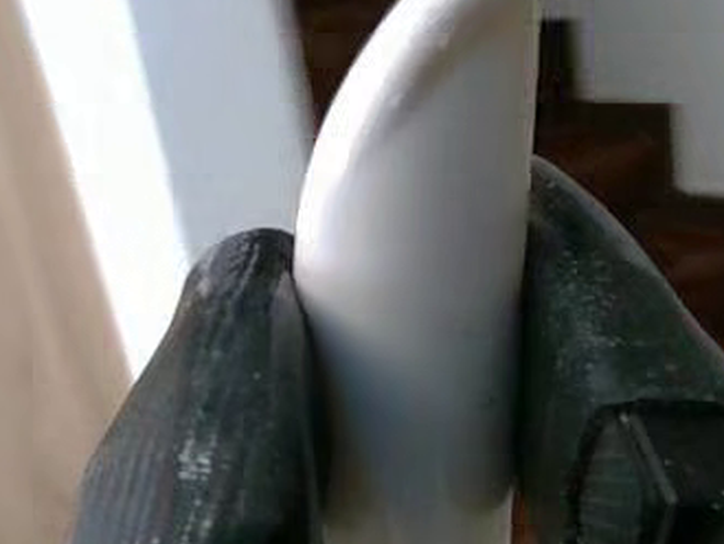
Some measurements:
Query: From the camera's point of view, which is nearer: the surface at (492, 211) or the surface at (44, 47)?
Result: the surface at (492, 211)
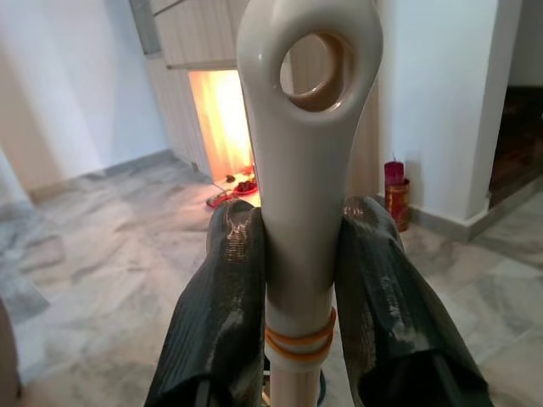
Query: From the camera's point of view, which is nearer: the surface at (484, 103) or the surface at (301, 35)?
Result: the surface at (301, 35)
